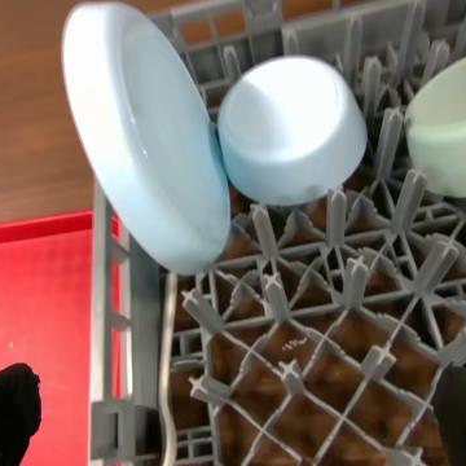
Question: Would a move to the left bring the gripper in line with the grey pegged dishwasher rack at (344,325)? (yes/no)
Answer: no

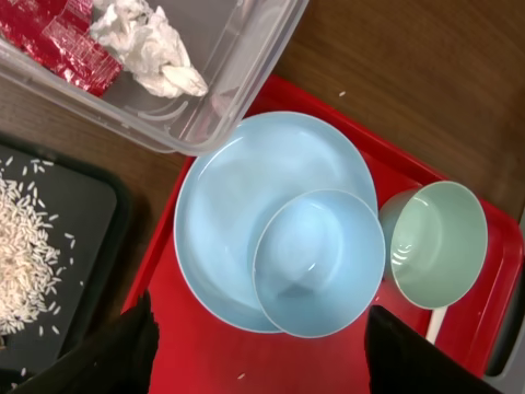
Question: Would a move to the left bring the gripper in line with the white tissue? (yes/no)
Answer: yes

